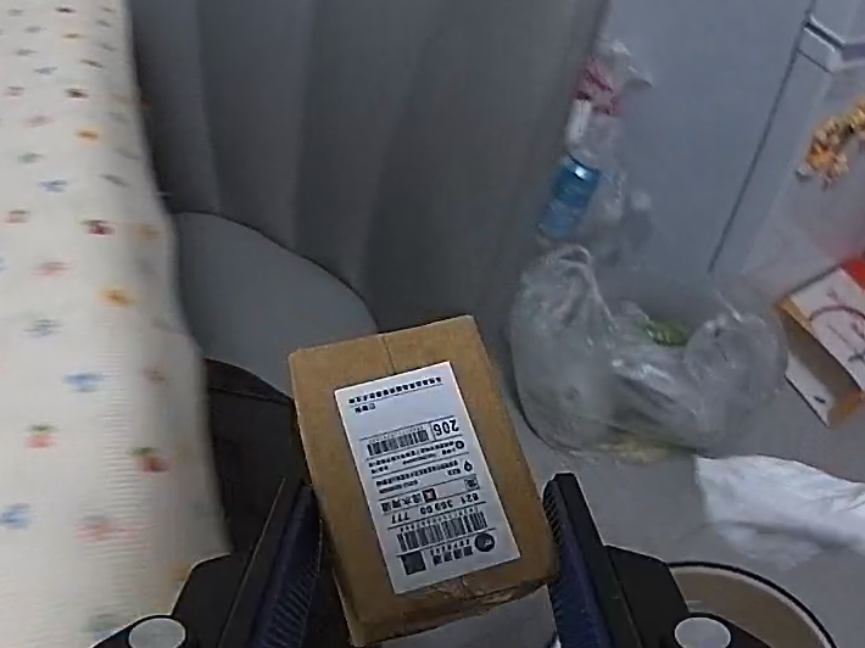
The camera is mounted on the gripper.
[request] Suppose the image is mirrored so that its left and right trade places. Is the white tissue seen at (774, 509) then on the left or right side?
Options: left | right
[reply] left
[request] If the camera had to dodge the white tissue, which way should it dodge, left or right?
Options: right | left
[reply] left
